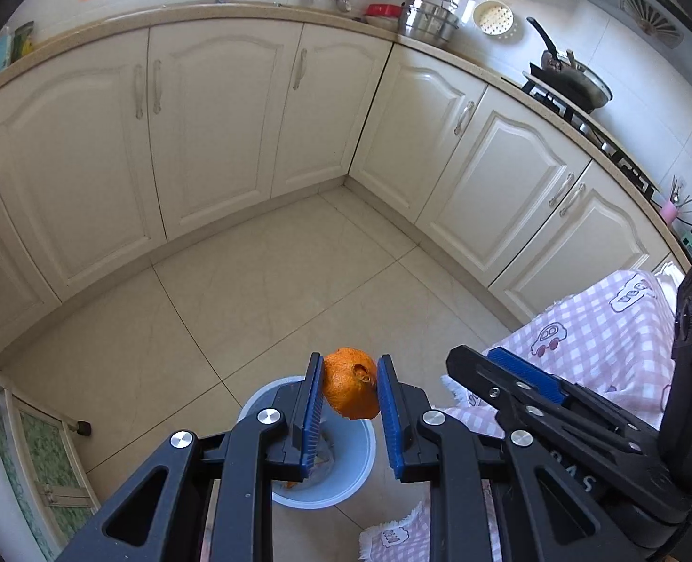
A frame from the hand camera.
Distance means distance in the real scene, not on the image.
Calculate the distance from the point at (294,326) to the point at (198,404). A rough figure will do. Around 0.36 meters.
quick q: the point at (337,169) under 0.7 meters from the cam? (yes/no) no
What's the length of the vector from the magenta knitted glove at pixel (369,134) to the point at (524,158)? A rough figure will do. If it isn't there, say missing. missing
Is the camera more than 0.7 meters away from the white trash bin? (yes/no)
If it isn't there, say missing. no
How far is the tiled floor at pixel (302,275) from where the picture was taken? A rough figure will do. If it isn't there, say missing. The tiled floor at pixel (302,275) sits about 0.98 meters away.
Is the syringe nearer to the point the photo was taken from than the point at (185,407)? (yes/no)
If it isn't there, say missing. missing
